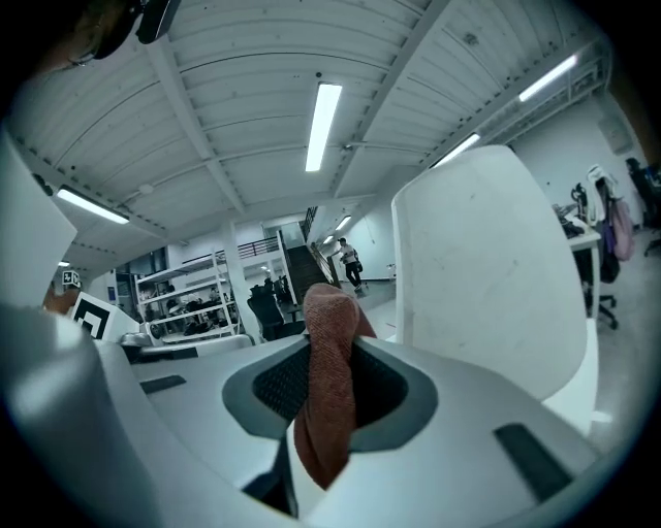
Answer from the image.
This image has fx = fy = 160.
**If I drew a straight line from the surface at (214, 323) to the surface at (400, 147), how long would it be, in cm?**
In the real scene, the surface at (214, 323) and the surface at (400, 147) are separated by 472.4 cm, point to point.

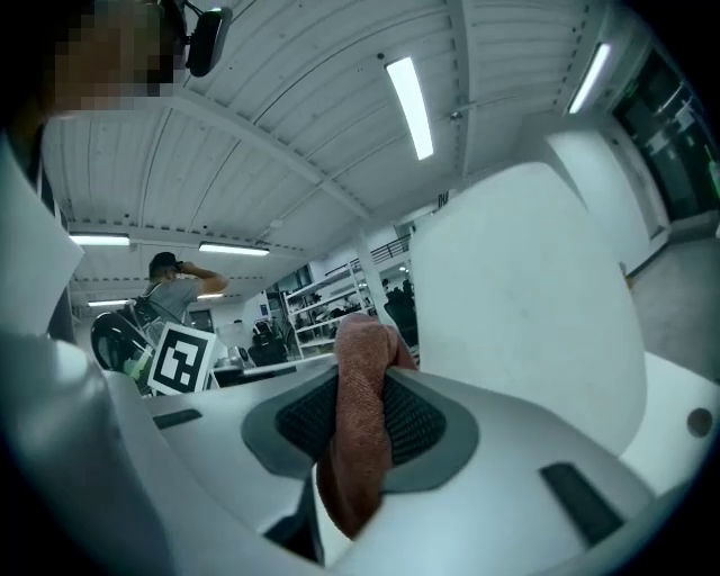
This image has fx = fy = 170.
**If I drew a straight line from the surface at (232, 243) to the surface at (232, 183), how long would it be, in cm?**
In the real scene, the surface at (232, 243) and the surface at (232, 183) are separated by 135.1 cm, point to point.

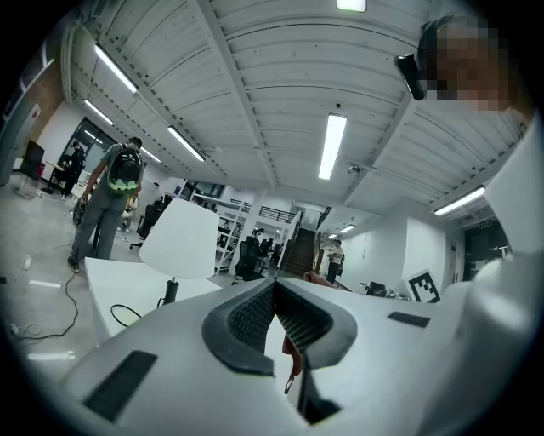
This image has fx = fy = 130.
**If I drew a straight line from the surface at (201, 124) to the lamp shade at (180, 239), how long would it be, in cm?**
In the real scene, the surface at (201, 124) and the lamp shade at (180, 239) are separated by 309.3 cm, point to point.

